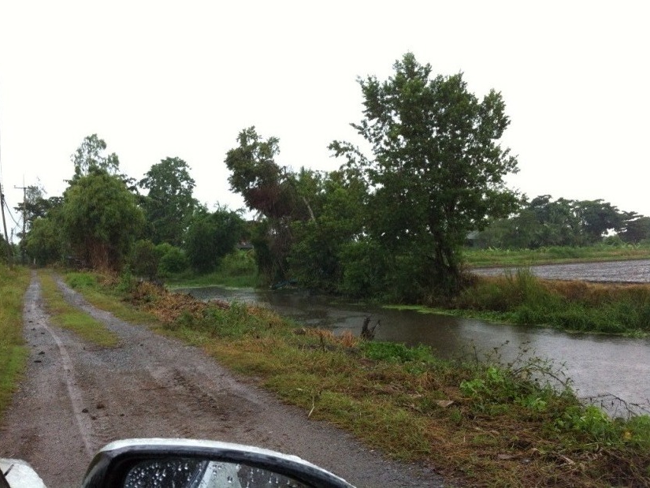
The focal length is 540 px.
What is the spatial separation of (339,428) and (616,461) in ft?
8.10

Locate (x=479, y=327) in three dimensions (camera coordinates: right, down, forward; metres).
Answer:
(5.16, 2.79, 18.18)

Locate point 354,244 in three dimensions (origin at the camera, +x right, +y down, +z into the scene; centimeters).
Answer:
(167, 0, 3025)

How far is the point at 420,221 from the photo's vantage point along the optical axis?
76.2 feet

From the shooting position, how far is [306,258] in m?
35.2

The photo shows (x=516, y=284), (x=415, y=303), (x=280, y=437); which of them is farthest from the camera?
(x=415, y=303)

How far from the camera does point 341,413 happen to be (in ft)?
19.1

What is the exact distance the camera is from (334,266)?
33875 millimetres

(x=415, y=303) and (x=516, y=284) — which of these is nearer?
(x=516, y=284)

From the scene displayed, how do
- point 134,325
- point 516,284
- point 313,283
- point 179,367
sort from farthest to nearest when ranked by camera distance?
point 313,283, point 516,284, point 134,325, point 179,367

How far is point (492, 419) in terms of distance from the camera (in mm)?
5755

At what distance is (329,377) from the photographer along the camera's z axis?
748cm

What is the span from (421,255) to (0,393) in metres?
20.4

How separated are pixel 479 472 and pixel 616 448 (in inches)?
47.6

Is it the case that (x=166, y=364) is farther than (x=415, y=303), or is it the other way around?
(x=415, y=303)

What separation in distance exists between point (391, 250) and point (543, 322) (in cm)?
870

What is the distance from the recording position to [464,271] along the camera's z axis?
24.9 meters

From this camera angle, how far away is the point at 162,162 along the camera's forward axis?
68.5m

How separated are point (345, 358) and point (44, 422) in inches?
175

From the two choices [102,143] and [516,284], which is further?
[102,143]

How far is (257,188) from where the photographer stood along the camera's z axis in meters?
37.1

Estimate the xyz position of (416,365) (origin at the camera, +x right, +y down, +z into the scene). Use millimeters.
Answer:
(1469, 1949, 8735)

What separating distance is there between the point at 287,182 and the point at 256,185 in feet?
6.93
